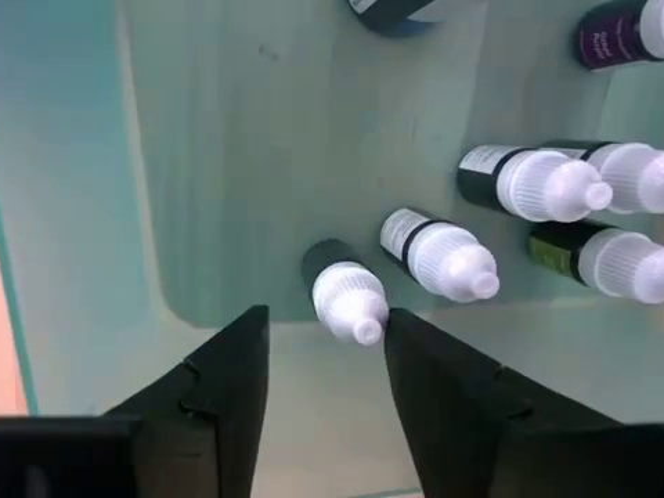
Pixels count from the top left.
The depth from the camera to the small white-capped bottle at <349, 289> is 4.3 in.
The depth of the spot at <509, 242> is 6.0 in.
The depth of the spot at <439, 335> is 3.5 in.
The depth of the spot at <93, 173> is 4.8 in.
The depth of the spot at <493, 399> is 2.6 in.
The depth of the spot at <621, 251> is 4.6 in.
